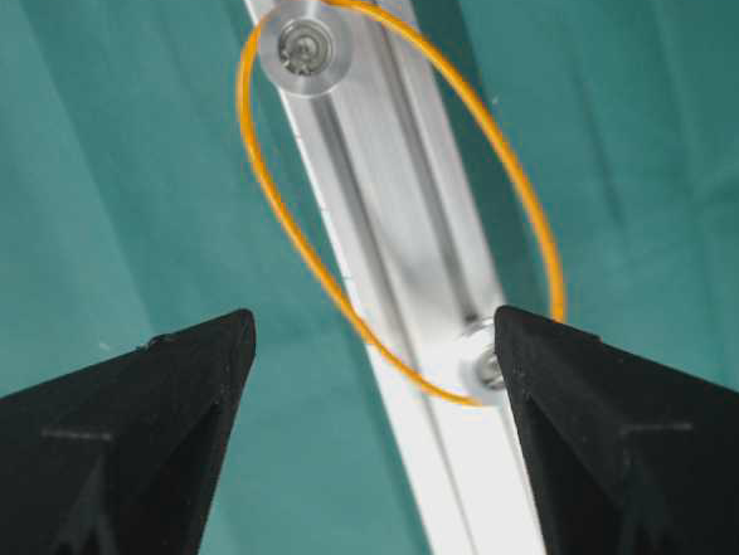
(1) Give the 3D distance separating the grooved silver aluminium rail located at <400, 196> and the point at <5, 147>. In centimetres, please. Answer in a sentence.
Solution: In the real scene, the grooved silver aluminium rail located at <400, 196> and the point at <5, 147> are separated by 16.1 centimeters, point to point.
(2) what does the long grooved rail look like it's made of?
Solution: bare metal, likely aluminium
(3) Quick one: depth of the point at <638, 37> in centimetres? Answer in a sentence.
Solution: The camera sees the point at <638, 37> at a depth of 34.2 centimeters.
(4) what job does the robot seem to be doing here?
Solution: It seems to be fitting an orange belt around two round pulleys on a rail.
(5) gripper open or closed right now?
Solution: open
